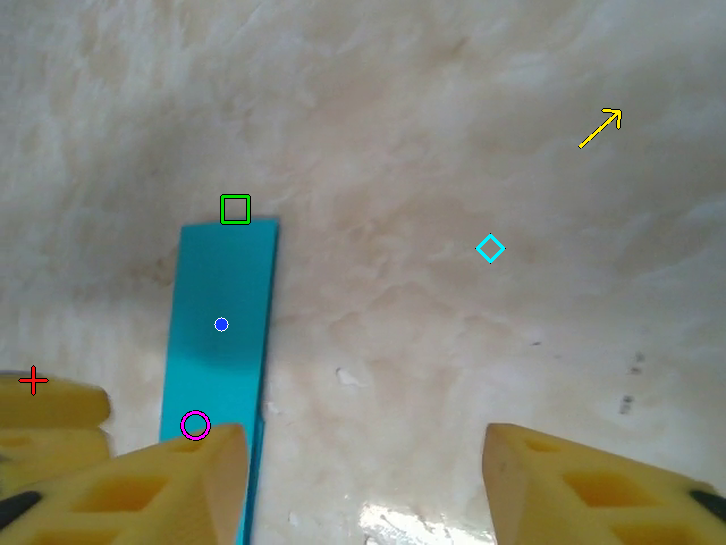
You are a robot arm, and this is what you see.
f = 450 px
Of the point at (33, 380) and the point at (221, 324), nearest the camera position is the point at (33, 380).
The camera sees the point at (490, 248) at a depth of 17.4 cm.
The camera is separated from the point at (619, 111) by 15.2 cm.
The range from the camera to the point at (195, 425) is 27.1 cm.
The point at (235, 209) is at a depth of 26.7 cm.
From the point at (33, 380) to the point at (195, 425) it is 9.6 cm.
